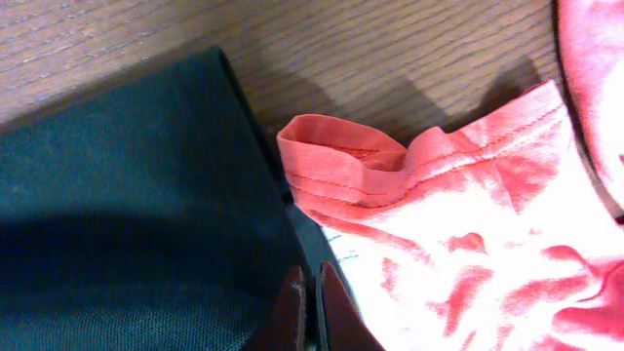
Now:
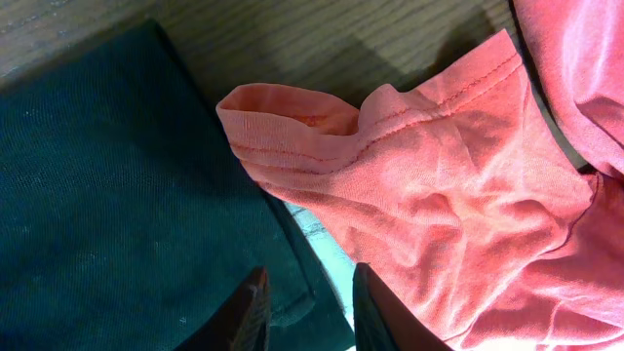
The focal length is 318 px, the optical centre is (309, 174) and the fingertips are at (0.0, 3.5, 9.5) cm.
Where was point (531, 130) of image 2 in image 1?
[572, 179]
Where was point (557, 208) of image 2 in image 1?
[592, 256]
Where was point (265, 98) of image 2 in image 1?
[318, 129]
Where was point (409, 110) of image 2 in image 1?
[456, 153]
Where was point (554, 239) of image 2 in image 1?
[587, 288]
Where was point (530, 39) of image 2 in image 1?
[576, 90]
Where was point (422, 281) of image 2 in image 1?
[451, 317]
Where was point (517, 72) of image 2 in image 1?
[561, 123]
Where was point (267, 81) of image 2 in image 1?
[321, 112]
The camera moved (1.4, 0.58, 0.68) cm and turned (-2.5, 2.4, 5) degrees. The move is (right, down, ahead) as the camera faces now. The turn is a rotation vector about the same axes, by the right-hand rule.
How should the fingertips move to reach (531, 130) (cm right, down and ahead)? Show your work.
Same point in image 1: (572, 179)
Lens distortion: small
Corrected for the turn = (572, 179) rotated by (2.5, -2.4, -5) degrees = (550, 144)
Disparity in x = 550 - 531 = 19 px
Pixels from centre = 550 - 309 = 241 px
Depth = (focal length · move right - pixels from centre · move ahead) / disparity = (318 · 1.4 - 241 · 0.68) / 19 = (445.2 - 163.88) / 19 = 281.32 / 19 = 14.8 cm
Right of the camera ≈ 10.5 cm
Down from the camera ≈ -2.1 cm
From the fingertips = (right, down, depth) - fingertips = (10.5, -2.1, 14.8) - (0.0, 3.5, 9.5) = (10.5, -5.6, 5.3) cm
Would closing now pinch that exact spot? no
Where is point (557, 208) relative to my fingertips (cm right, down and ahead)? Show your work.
Same point in image 1: (592, 256)
Lens distortion: small
Corrected for the turn = (592, 256) rotated by (2.5, -2.4, -5) degrees = (572, 216)
Disparity in x = 572 - 557 = 15 px
Pixels from centre = 572 - 309 = 263 px
Depth = (focal length · move right - pixels from centre · move ahead) / disparity = (318 · 1.4 - 263 · 0.68) / 15 = (445.2 - 178.84) / 15 = 266.36 / 15 = 17.8 cm
Right of the camera ≈ 14.1 cm
Down from the camera ≈ 1.9 cm
From the fingertips = (right, down, depth) - fingertips = (14.1, 1.9, 17.8) - (0.0, 3.5, 9.5) = (14.1, -1.6, 8.3) cm
Would closing now pinch that exact spot? no
